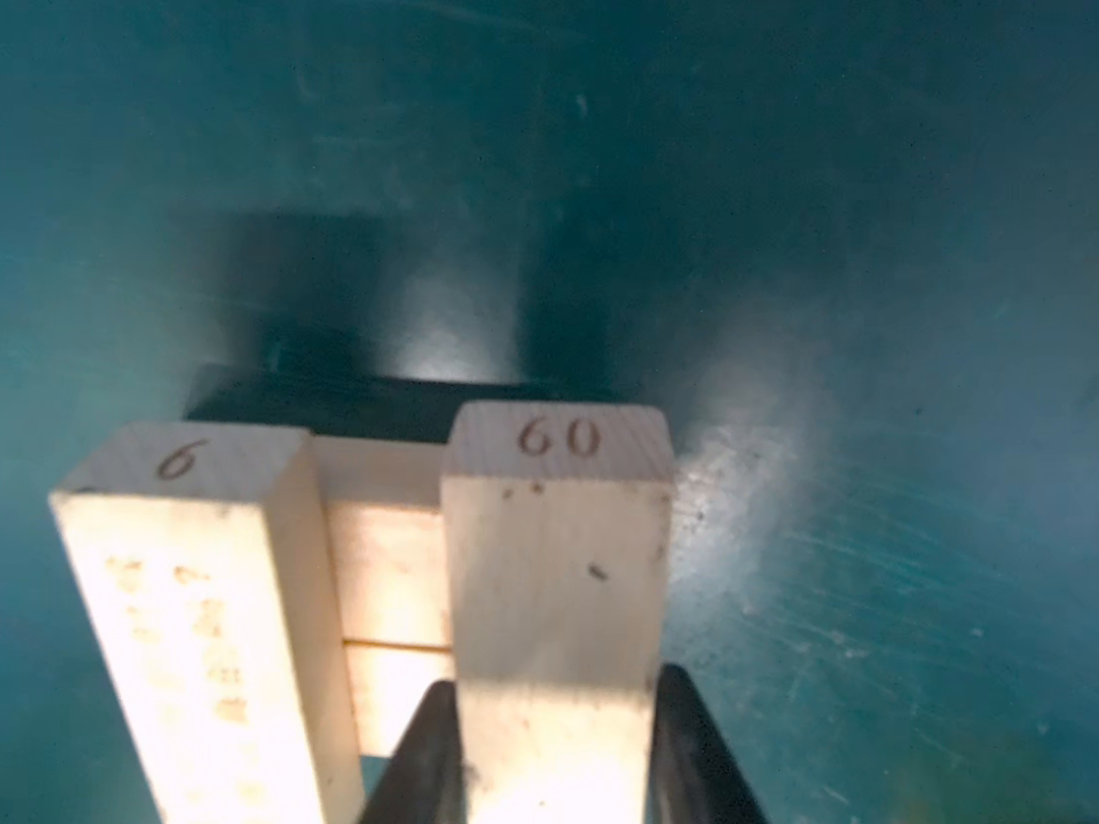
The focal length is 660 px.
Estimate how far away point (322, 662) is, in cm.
9.1
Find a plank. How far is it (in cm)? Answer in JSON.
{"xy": [555, 476], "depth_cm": 6.8}
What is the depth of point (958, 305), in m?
0.09
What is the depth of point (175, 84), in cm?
8.3
